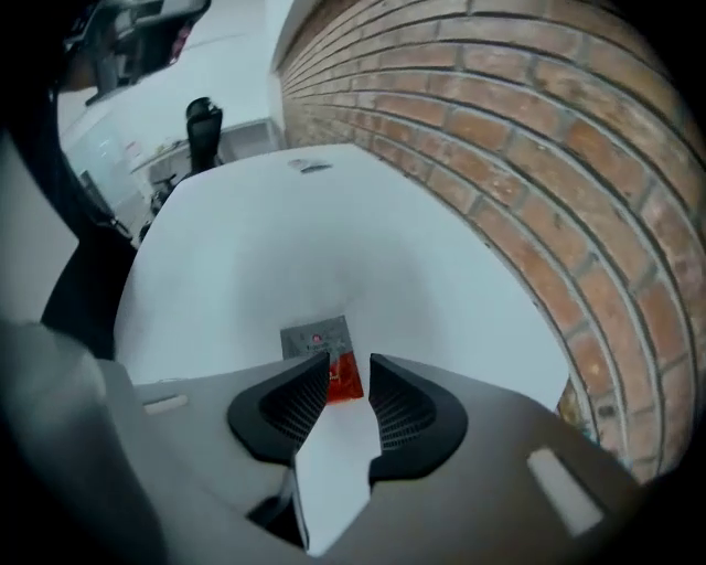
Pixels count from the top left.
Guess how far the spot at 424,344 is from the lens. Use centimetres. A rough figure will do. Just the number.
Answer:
15
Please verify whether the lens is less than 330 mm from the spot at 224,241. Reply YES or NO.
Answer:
YES
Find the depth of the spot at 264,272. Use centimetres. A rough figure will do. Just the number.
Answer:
18
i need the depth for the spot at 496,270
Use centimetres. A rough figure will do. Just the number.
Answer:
21
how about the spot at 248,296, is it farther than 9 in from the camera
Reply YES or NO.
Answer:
NO
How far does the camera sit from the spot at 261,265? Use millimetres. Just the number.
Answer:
186
